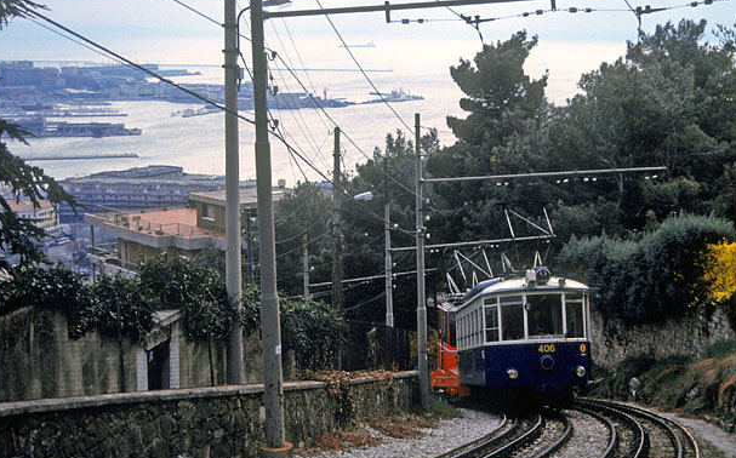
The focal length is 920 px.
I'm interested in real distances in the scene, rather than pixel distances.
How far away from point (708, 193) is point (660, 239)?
547 inches

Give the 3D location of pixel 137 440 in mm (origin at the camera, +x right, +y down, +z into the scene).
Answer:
(-2657, 2444, 10732)

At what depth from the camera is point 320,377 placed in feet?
59.4

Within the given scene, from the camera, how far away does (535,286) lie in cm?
2106

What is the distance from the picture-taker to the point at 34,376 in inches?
446

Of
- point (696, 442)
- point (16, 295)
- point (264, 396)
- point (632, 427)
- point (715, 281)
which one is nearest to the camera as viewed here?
point (16, 295)

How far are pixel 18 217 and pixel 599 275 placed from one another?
29491mm

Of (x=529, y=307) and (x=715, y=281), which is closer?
(x=529, y=307)

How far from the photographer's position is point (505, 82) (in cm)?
5610

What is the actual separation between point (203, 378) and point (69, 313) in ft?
14.1

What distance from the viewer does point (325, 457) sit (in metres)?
14.7

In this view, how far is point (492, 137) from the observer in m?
53.2

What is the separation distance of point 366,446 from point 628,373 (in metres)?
19.1

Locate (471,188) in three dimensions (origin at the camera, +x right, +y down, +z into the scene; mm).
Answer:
(5888, -2320, 52458)

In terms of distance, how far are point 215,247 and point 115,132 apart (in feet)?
60.3

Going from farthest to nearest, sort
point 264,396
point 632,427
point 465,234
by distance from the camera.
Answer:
point 465,234 → point 632,427 → point 264,396

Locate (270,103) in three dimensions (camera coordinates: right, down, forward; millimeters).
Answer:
(-2364, -3064, 22682)

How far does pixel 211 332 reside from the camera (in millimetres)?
16013

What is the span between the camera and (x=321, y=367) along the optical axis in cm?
2174

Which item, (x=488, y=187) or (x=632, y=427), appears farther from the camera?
(x=488, y=187)

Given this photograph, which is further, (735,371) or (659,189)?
(659,189)

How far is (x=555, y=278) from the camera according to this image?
848 inches

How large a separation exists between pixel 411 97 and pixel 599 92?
57.1ft
